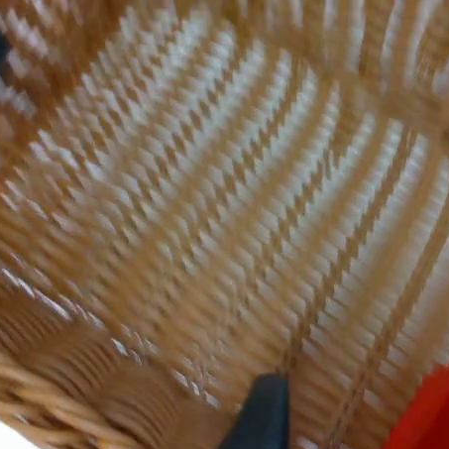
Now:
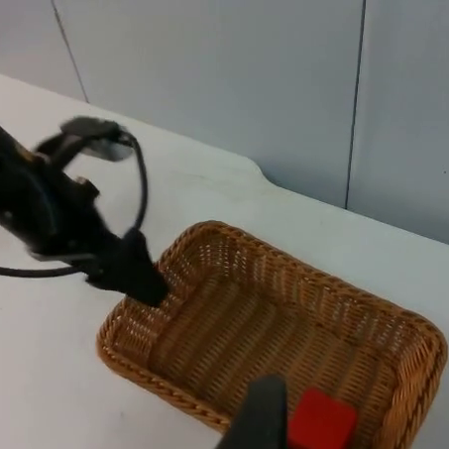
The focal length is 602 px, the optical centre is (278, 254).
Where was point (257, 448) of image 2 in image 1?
on the gripper
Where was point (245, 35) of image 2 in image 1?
out of view
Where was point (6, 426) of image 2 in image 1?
out of view
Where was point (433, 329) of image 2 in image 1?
out of view
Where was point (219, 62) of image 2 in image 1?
out of view
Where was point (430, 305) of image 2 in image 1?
out of view
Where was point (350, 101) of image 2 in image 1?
out of view
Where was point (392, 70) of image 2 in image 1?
out of view
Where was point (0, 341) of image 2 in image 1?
out of view
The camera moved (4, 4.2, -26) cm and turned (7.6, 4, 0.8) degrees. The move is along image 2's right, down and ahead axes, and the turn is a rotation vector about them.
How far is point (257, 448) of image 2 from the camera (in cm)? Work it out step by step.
Match in image 1: it moves with the camera, so can't triangulate
Estimated depth ≈ 8.5 cm
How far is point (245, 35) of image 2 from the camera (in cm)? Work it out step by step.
Match in image 1: out of view, so can't triangulate
Estimated depth ≈ 65.4 cm
